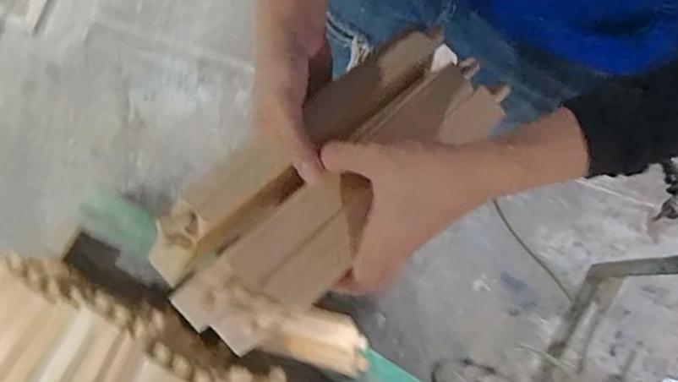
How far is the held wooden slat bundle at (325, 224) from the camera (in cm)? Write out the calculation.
Endpoints: (179, 314), (451, 51)
Actual size ≈ 28.4 cm
Size in pixels = √((451 - 179)² + (314 - 51)²) = 378 px
Focal length ≈ 550 px
Distance = focal length · actual size / size in pixels = 550 · 28.4 / 378 = 41.3 cm
